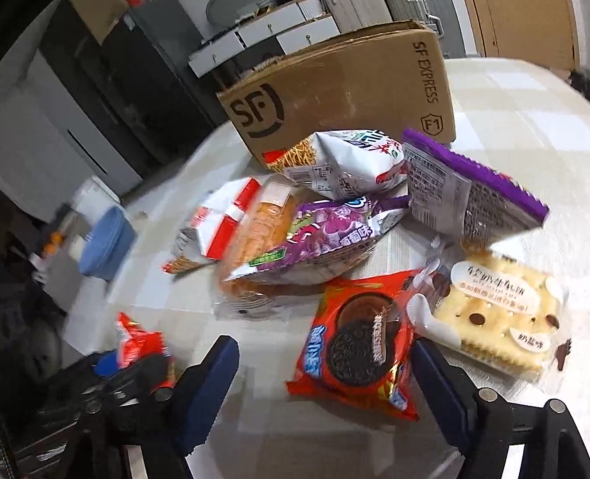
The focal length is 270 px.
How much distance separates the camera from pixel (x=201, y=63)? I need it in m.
1.473 m
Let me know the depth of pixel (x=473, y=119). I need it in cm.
20.6 cm
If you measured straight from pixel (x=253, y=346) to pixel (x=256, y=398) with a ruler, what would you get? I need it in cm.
3.5 cm
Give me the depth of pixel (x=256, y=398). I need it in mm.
137 mm
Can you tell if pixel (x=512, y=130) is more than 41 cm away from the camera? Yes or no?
no
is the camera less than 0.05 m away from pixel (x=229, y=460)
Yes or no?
no
